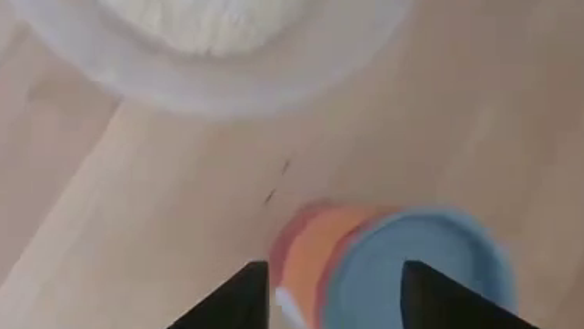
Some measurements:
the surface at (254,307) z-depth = 3.2 inches
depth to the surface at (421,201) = 9.8 inches
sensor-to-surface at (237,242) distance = 8.8 inches
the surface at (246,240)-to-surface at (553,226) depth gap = 1.6 inches
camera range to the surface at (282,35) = 9.1 inches
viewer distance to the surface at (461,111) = 10.1 inches
